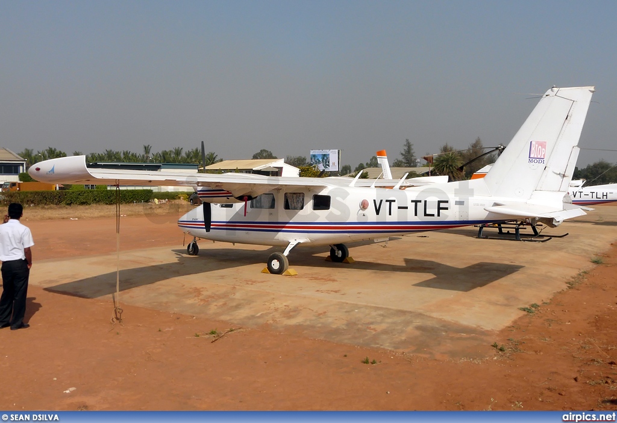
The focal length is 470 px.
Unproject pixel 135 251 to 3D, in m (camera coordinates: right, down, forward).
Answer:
(-6.82, 1.57, 18.33)

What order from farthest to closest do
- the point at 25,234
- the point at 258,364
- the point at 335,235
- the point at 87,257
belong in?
the point at 87,257
the point at 335,235
the point at 25,234
the point at 258,364

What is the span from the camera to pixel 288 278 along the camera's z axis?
12.9 m

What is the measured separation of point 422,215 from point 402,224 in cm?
62

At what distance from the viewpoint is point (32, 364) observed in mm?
6797

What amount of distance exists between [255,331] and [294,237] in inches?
229

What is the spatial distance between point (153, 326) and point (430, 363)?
504 cm

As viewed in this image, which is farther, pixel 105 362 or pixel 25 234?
pixel 25 234

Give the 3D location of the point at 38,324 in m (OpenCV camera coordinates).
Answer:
(-5.09, 2.14, 8.77)

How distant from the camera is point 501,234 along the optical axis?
2239cm

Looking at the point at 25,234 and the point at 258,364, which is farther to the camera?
the point at 25,234

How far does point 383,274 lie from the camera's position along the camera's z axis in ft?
43.7

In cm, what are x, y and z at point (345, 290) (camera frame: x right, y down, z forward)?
(90, 192, 1130)

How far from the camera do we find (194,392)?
19.2ft

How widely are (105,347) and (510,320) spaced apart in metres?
7.21

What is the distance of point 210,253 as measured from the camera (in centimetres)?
1780

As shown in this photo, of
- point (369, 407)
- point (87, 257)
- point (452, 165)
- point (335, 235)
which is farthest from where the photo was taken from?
point (452, 165)

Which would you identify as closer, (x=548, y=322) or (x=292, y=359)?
(x=292, y=359)

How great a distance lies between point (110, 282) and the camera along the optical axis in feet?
40.8

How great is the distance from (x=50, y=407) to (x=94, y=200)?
40.6 meters

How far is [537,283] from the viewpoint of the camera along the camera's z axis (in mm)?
11867

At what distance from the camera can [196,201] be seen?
14.9 metres

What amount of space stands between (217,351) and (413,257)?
1033 cm
